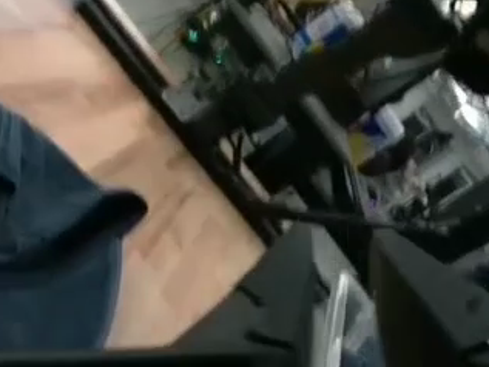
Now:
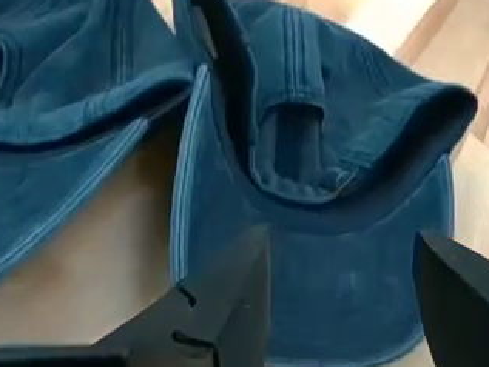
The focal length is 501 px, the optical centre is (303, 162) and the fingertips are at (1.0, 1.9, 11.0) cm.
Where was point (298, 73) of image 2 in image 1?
[0, 150]
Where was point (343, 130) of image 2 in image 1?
[27, 212]
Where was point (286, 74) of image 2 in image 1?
out of view
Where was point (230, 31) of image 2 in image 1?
out of view
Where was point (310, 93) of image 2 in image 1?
[7, 170]
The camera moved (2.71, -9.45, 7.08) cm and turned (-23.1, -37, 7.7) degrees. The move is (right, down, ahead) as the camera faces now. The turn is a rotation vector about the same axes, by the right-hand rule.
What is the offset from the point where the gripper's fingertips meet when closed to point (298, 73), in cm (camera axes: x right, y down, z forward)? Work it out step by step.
In image 1: (0, 150)
Lens distortion: small
Corrected for the turn = (0, 150) rotated by (23.1, 37, -7.7) degrees = (336, -36)
Shift in y = -36 - 73 = -109 px
Pixels from centre = -36 - 162 = -198 px
Depth = (focal length · move down - pixels from centre · move ahead) / shift = (501 · (-9.45) - (-198) · 7.08) / (-109) = (-4734.45 - (-1401.84)) / (-109) = -3332.61 / (-109) = 30.6 cm
Right of the camera = (x - centre x) · depth / focal length = (298 - 303) · 30.6 / 501 = -0.3 cm
Down from the camera = (y - centre y) · depth / focal length = (73 - 162) · 30.6 / 501 = -5.4 cm
From the fingertips = (right, down, depth) - fingertips = (-0.3, -5.4, 30.6) - (1.0, 1.9, 11.0) = (-1.3, -7.3, 19.6) cm
Between the fingers? no
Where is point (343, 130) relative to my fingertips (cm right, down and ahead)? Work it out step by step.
In image 1: (27, 212)
Lens distortion: small
Corrected for the turn = (27, 212) rotated by (23.1, 37, -7.7) degrees = (370, 17)
Shift in y = 17 - 130 = -113 px
Pixels from centre = 17 - 162 = -145 px
Depth = (focal length · move down - pixels from centre · move ahead) / shift = (501 · (-9.45) - (-145) · 7.08) / (-113) = (-4734.45 - (-1026.6)) / (-113) = -3707.85 / (-113) = 32.8 cm
Right of the camera = (x - centre x) · depth / focal length = (343 - 303) · 32.8 / 501 = 2.6 cm
Down from the camera = (y - centre y) · depth / focal length = (130 - 162) · 32.8 / 501 = -2.1 cm
From the fingertips = (right, down, depth) - fingertips = (2.6, -2.1, 32.8) - (1.0, 1.9, 11.0) = (1.6, -4.0, 21.8) cm
Between the fingers? no
